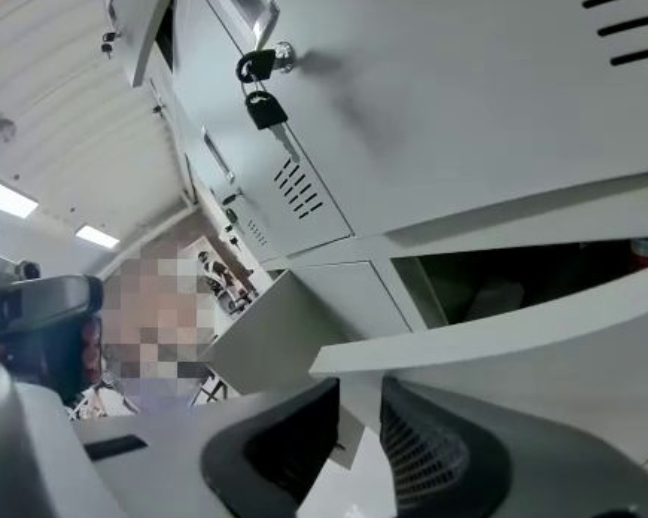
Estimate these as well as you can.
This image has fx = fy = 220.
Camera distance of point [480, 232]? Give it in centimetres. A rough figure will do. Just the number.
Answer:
11
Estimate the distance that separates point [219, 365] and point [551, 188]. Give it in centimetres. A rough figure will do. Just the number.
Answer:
42
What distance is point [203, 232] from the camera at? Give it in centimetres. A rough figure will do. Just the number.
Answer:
458
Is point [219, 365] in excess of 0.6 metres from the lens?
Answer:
no
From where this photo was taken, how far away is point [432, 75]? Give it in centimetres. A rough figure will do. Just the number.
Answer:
8
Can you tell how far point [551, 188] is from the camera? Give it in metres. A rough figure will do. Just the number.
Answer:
0.07
